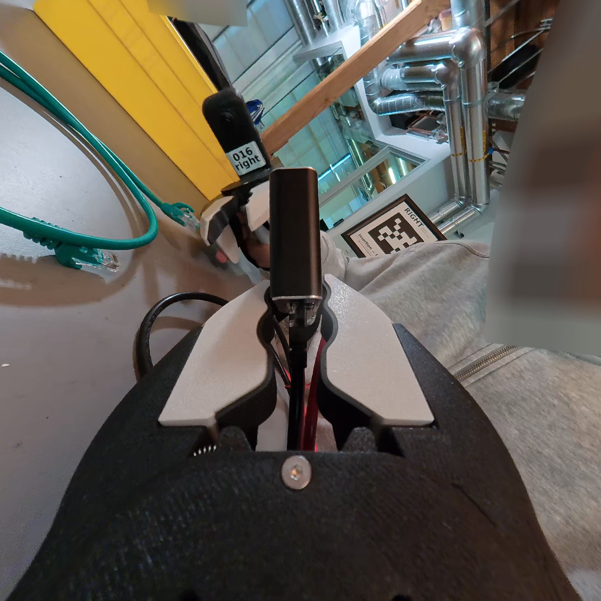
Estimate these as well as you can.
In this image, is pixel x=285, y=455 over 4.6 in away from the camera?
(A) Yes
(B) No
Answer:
B
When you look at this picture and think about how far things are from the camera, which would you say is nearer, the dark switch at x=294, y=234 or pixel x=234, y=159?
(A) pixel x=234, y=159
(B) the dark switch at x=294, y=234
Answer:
B
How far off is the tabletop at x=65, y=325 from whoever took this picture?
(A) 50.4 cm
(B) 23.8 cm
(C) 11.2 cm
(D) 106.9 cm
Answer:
C
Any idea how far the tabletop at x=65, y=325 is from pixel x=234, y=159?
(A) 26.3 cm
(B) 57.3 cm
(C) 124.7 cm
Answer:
A
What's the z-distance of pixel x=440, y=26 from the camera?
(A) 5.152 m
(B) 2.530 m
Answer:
B
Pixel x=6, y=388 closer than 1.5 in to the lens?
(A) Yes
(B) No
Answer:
B
